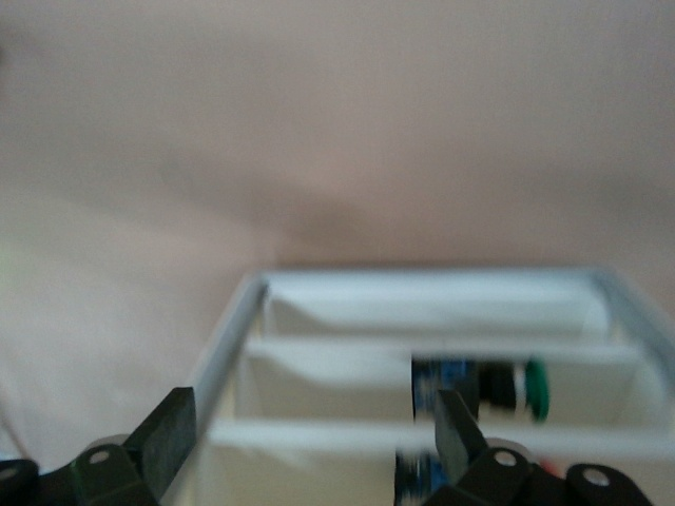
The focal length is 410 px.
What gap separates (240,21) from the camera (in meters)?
0.261

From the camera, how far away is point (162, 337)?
0.407 metres

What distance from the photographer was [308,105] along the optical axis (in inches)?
11.07

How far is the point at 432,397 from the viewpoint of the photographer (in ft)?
0.791

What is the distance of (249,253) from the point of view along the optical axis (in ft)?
1.134

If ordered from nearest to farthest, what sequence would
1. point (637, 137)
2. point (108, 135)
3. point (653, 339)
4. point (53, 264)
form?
point (653, 339) < point (637, 137) < point (108, 135) < point (53, 264)

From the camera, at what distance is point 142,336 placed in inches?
16.19

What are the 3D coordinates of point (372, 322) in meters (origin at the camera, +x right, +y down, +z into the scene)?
(0.026, 0.052, 0.330)

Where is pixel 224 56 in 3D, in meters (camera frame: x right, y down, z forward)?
(-0.078, -0.135, 0.272)

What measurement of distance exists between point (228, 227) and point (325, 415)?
166mm

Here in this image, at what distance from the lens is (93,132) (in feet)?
1.019

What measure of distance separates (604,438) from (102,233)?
38.6 cm

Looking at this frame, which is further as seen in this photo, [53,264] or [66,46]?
[53,264]

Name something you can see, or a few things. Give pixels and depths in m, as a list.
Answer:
- green-capped button (533, 388): 0.230 m

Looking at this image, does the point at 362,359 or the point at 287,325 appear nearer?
the point at 362,359

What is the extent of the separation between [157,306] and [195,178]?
142 mm

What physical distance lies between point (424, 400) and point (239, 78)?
0.794 feet

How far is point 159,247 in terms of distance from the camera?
35.5 centimetres
